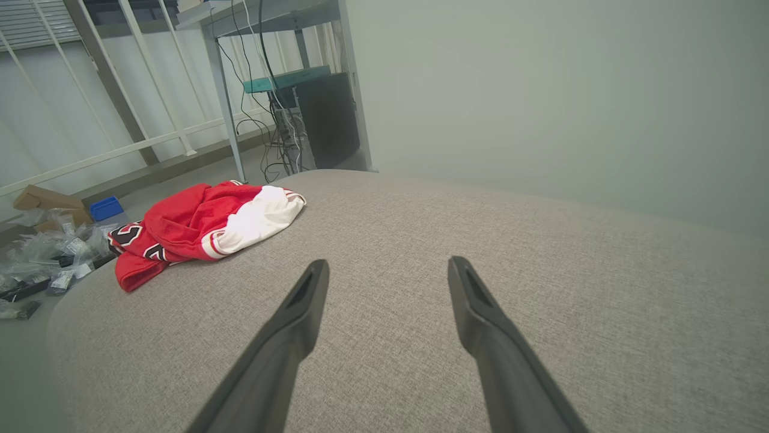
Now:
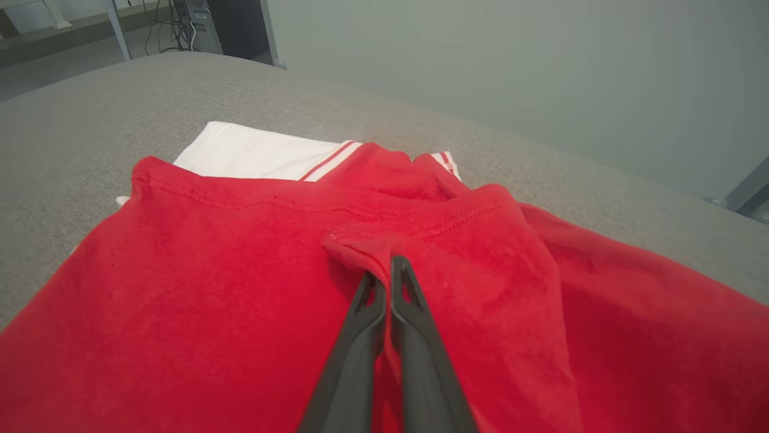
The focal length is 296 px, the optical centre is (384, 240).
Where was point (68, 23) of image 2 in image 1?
[195, 151]
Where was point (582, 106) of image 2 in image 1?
[666, 174]
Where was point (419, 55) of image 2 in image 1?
[498, 150]
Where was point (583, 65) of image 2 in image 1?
[659, 141]
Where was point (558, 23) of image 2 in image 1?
[628, 111]
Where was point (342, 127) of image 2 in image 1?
[476, 216]
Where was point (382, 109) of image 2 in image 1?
[499, 199]
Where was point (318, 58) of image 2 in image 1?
[407, 161]
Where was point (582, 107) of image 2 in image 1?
[667, 175]
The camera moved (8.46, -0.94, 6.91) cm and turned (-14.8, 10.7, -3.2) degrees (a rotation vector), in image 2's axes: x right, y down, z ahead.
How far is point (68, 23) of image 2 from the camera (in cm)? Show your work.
In image 1: (195, 151)
Lens distortion: too large to triangulate
Depth by eye ≈ 137.8 cm
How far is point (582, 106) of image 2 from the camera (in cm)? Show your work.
In image 1: (666, 174)
Lens distortion: too large to triangulate
Depth by eye ≈ 46.5 cm
